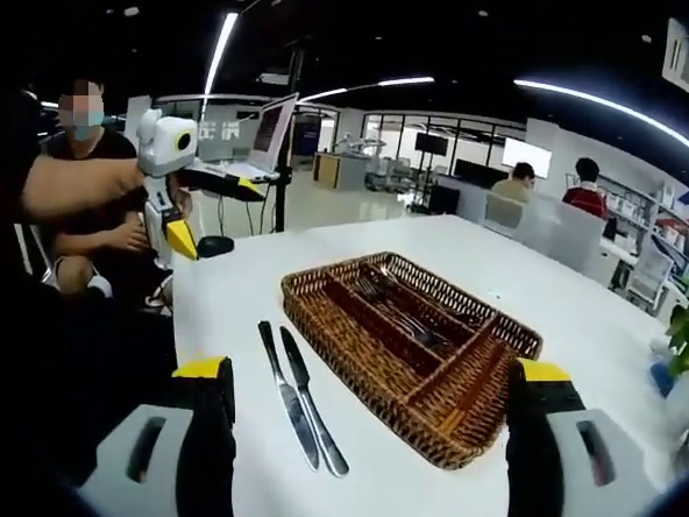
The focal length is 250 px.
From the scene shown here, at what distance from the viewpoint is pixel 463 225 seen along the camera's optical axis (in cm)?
101.9

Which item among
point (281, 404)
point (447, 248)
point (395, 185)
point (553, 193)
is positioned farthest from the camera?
point (395, 185)

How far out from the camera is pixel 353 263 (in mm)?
456

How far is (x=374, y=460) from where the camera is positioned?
0.179 metres

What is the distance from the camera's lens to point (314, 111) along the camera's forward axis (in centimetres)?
545.0

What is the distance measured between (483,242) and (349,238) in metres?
0.530

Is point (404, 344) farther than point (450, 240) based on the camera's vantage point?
No

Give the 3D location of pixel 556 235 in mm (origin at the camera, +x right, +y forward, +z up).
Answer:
(976, 820, 100)

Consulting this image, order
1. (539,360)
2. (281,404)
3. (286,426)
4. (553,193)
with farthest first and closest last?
(553,193), (539,360), (281,404), (286,426)

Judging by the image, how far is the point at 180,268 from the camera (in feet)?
1.461

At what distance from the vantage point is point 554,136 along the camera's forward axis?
3.163 m

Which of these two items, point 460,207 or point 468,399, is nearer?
point 468,399

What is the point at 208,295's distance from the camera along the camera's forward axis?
15.22 inches

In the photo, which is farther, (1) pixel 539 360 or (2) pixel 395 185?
(2) pixel 395 185

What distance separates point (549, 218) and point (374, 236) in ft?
2.965

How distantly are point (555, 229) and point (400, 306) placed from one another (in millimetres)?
1004

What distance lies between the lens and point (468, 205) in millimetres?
3894

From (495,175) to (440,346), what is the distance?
4.800 metres

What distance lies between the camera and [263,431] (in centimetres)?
19.7

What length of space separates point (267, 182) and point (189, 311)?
422 mm

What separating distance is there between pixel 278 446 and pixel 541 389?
0.760 feet

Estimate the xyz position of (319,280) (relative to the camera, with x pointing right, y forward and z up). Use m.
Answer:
(-0.043, 0.424, -0.037)

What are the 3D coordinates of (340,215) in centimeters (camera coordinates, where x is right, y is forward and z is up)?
(-6.1, 350.5, 61.1)
